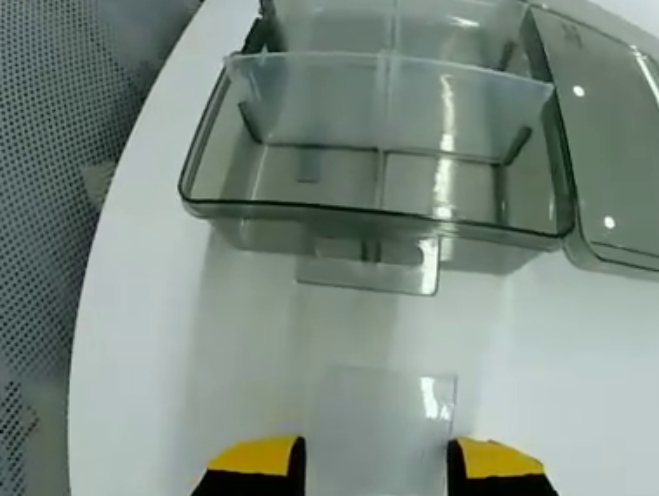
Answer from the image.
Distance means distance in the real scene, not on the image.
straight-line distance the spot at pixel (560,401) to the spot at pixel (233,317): 0.132 m
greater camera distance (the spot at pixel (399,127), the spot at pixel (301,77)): The spot at pixel (399,127)
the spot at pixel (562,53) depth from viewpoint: 0.134 m
